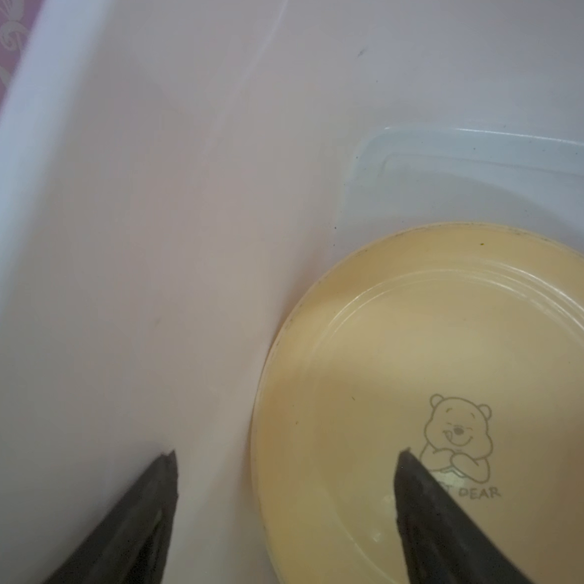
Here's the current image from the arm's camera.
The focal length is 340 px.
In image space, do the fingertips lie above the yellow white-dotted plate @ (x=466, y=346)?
No.

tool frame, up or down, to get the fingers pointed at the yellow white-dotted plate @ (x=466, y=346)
down

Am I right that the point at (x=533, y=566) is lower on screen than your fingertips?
Yes.

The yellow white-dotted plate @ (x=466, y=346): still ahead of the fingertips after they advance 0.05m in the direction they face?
Yes.

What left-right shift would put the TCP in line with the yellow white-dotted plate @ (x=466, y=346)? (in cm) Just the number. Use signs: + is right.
+9.9

